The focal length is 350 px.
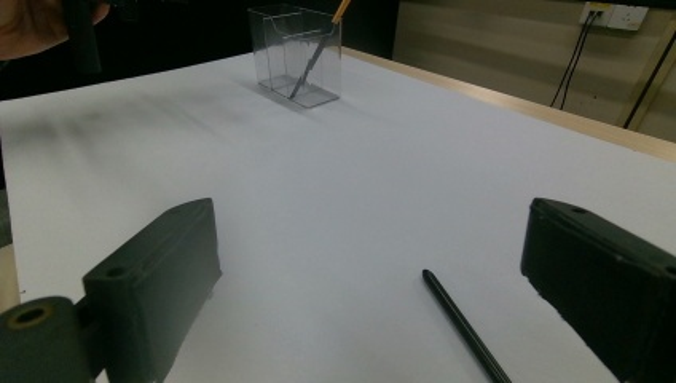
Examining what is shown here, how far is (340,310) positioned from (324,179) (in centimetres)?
13.7

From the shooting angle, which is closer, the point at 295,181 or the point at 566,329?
the point at 566,329

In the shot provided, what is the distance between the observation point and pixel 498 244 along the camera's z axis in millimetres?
247

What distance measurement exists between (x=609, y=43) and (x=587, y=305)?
4.933ft

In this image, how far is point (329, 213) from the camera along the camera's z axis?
27.9 centimetres

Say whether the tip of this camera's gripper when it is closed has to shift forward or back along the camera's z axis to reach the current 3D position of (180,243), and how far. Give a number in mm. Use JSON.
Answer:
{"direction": "back", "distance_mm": 39}

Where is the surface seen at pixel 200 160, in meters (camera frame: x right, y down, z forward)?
(-0.136, -0.032, 0.344)

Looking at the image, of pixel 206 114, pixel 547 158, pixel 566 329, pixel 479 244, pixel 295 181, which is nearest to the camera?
pixel 566 329

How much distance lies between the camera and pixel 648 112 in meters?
1.196

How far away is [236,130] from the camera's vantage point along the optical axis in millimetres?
396

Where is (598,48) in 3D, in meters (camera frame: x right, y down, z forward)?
(0.911, -0.499, 1.193)

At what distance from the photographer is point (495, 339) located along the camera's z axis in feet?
0.623

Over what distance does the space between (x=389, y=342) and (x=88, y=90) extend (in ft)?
1.816

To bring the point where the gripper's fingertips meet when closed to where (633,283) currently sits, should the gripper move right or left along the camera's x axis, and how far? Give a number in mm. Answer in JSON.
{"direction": "right", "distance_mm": 44}

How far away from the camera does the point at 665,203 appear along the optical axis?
28.2 cm

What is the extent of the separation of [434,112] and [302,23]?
209mm

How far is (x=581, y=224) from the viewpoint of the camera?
74mm

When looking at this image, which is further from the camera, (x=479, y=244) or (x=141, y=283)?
(x=479, y=244)

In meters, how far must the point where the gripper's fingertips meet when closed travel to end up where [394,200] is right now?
0.182

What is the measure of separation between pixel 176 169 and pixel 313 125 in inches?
6.14

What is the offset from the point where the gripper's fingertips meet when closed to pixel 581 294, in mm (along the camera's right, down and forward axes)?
(44, 14, -38)

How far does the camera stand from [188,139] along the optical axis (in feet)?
1.243

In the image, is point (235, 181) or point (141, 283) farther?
point (235, 181)

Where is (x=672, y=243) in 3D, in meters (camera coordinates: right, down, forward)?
(0.240, 0.036, 0.246)

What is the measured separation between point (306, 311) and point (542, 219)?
15.5cm

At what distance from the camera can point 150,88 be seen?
1.652ft

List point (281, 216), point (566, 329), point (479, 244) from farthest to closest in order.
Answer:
point (281, 216) > point (479, 244) > point (566, 329)
